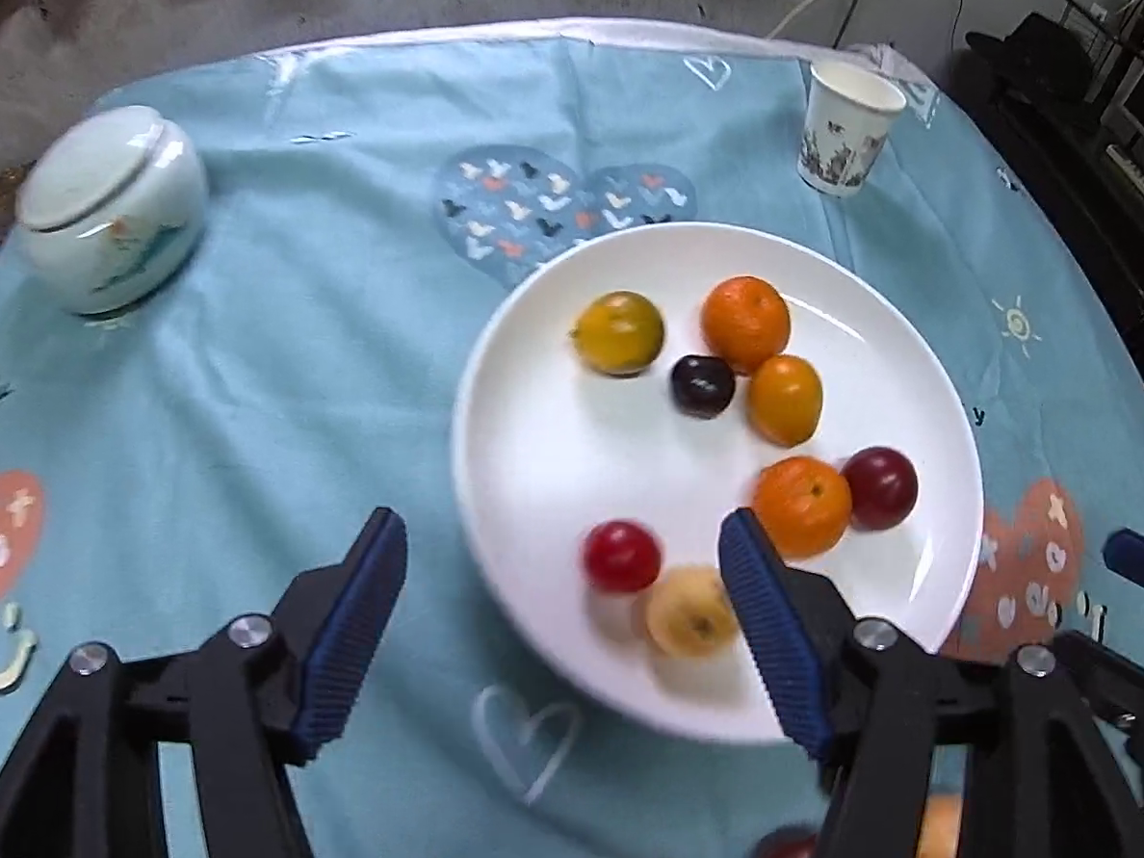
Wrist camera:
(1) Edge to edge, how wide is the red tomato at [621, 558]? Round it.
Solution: 3 centimetres
